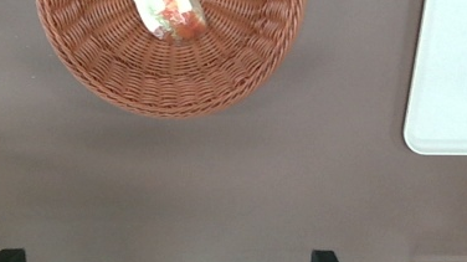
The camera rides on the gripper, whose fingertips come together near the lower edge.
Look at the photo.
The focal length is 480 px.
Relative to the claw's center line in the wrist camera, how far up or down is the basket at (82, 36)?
up by 2.5 inches
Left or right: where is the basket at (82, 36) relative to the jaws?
left
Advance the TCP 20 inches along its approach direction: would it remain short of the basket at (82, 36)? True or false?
false
